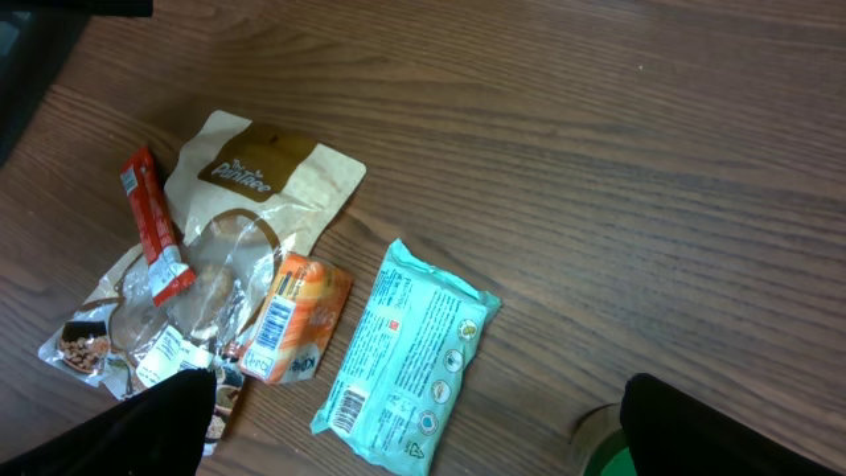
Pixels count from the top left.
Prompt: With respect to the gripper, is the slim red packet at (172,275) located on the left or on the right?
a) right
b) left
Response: b) left

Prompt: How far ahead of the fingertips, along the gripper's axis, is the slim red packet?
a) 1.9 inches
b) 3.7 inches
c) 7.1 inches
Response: c) 7.1 inches

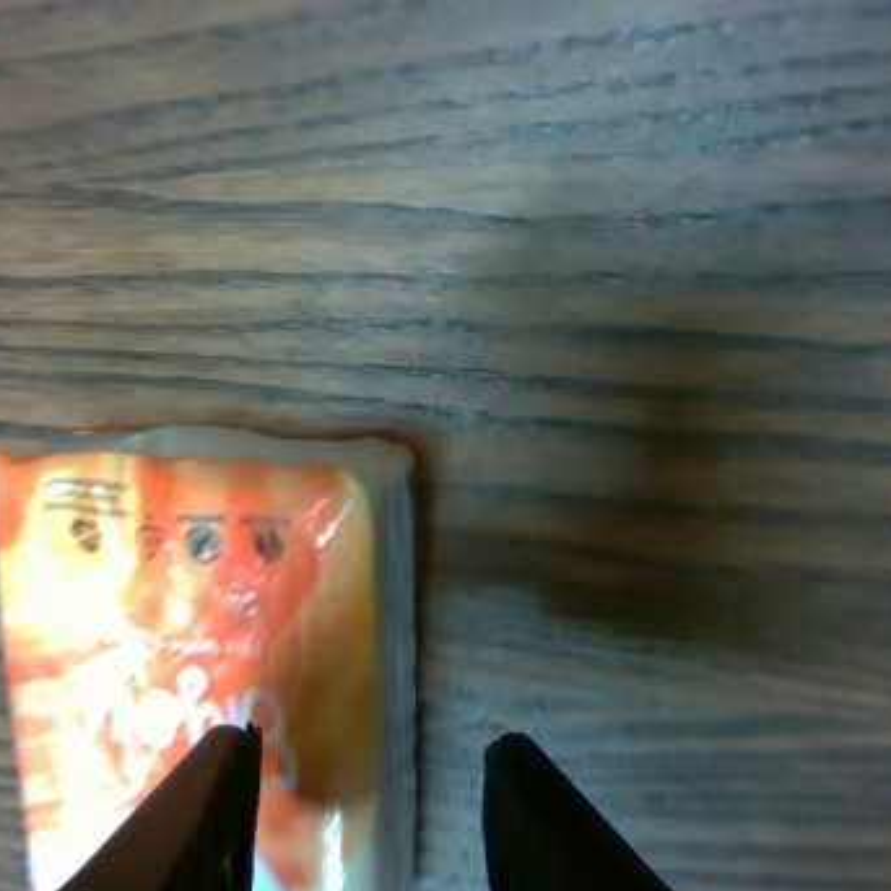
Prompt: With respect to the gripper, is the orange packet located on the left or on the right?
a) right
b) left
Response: b) left

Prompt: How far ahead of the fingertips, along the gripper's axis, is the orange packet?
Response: 0.5 inches.

